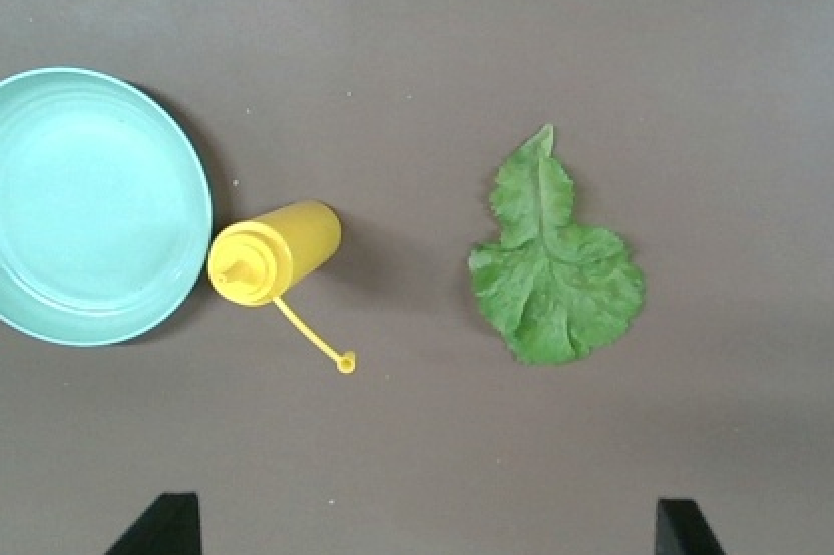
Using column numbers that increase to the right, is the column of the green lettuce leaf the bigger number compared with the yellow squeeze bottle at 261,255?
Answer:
Yes.
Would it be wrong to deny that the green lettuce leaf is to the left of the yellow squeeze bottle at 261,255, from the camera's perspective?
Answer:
No.
